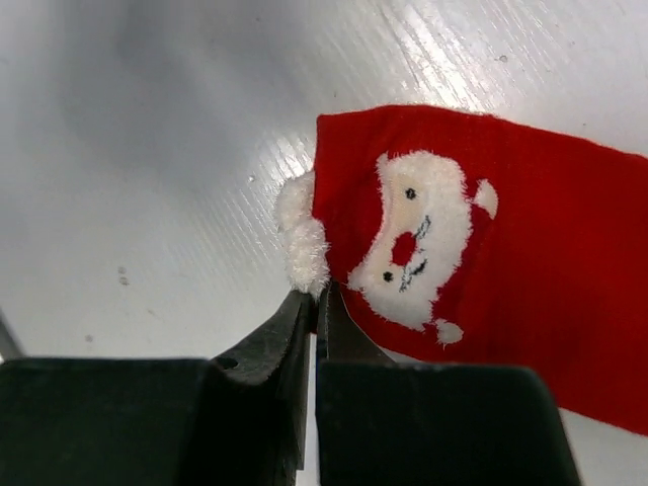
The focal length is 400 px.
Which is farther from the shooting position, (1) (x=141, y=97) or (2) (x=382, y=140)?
(1) (x=141, y=97)

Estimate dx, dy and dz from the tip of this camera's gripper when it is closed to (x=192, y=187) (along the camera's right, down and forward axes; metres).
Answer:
(-0.053, -0.041, 0.017)

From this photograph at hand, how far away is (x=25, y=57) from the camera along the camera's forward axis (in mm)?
183

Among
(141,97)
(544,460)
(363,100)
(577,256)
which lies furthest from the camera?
(141,97)

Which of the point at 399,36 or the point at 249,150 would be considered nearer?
the point at 399,36

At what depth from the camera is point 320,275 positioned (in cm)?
12.9

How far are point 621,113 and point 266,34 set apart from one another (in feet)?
0.401

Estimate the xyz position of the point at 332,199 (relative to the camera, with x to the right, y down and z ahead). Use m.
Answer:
(0.000, -0.014, 0.135)

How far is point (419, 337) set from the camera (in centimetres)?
13.1

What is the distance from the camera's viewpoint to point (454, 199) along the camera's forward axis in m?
0.123

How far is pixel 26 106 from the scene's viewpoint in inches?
7.36

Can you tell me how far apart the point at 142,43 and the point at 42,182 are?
0.283 feet

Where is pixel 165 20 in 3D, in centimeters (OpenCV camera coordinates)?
(-6.8, -8.9, 16.0)

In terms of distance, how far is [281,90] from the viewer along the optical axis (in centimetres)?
15.0

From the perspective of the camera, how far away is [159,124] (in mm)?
167

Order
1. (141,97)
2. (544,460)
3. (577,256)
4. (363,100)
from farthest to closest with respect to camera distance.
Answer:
(141,97) > (363,100) > (577,256) > (544,460)

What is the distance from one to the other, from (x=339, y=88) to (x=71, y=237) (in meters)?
0.147

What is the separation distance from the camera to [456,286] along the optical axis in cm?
12.5

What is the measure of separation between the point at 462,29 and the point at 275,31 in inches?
2.62

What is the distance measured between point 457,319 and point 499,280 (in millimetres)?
18

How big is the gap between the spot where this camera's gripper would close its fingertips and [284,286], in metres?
0.018

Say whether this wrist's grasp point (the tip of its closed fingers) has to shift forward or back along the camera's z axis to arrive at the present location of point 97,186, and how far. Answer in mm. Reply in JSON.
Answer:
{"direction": "forward", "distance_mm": 32}

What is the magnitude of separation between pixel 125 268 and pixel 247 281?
64 mm

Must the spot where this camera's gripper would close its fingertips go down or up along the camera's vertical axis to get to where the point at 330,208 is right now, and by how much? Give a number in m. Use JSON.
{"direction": "up", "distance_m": 0.030}

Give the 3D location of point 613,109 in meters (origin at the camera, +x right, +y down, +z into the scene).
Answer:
(0.086, -0.040, 0.120)

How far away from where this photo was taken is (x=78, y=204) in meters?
0.186

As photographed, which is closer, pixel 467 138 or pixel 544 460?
pixel 544 460
